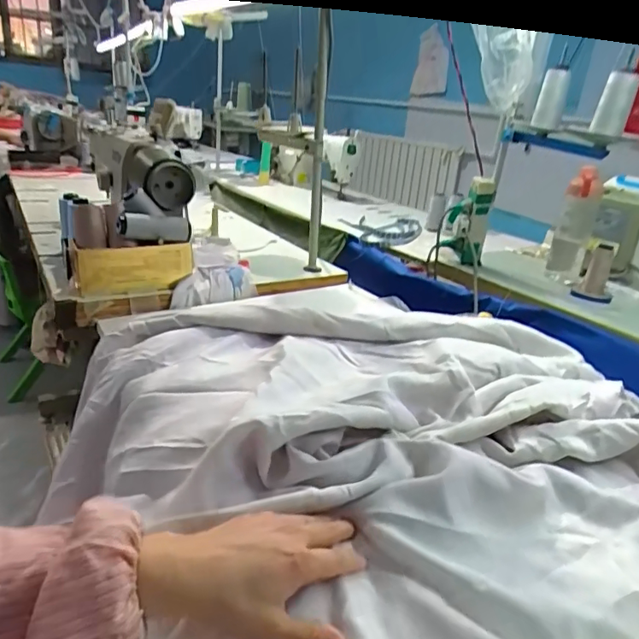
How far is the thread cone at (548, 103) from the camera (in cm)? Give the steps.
Opposite edges: (562, 67), (542, 130)
True span: about 12.2 cm
Span in the image = sqrt((562 - 542)^2 + (130 - 67)^2) = 66 px
Focal length: about 520 px
Distance = focal length * true span / span in the image = 520 * 12.2 / 66 = 96.1 cm
